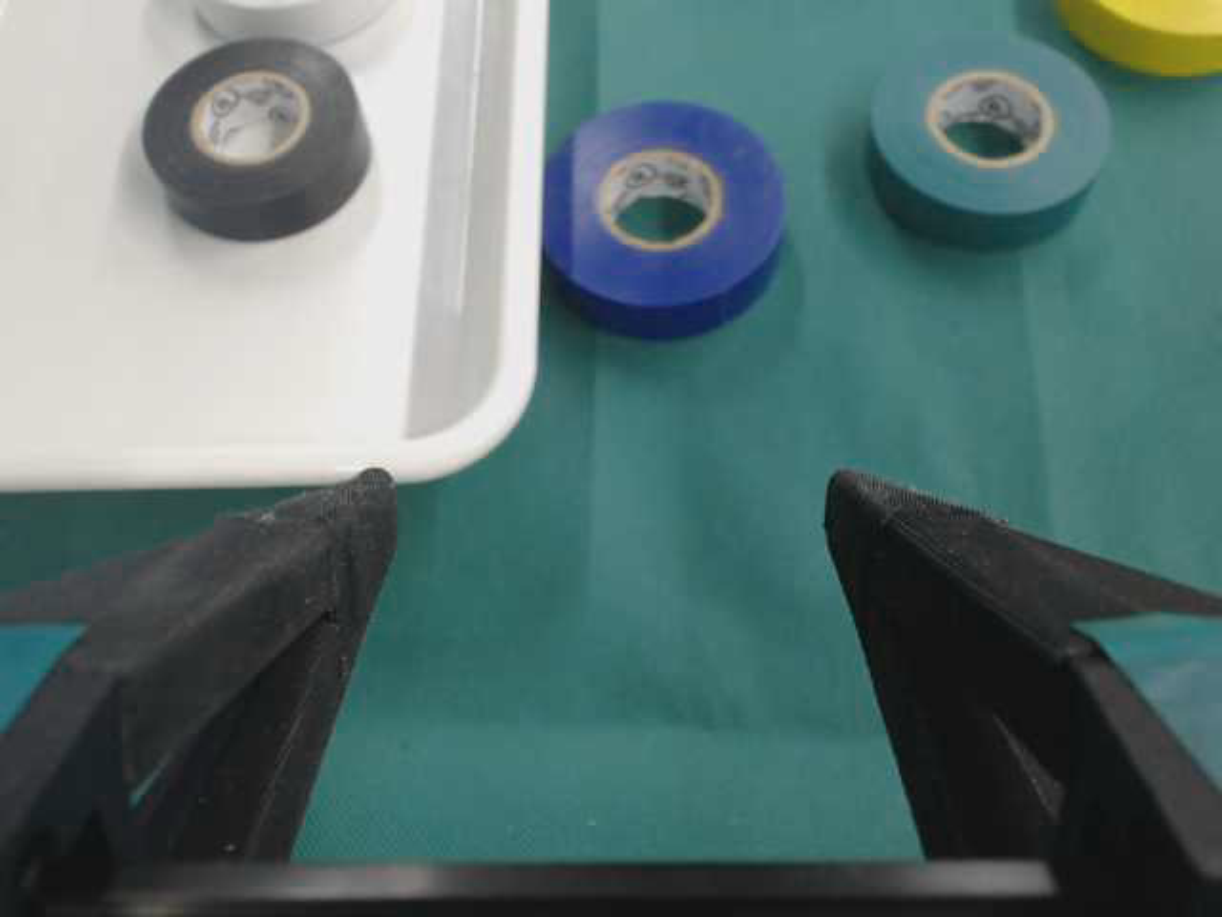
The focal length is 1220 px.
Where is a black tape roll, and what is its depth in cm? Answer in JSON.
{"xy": [256, 138], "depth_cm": 39.2}
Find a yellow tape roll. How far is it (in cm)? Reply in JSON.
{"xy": [1152, 37], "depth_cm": 37.7}
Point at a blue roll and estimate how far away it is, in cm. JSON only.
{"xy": [642, 287], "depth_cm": 34.3}
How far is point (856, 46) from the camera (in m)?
0.402
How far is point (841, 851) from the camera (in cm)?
28.8
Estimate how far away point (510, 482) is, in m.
0.337
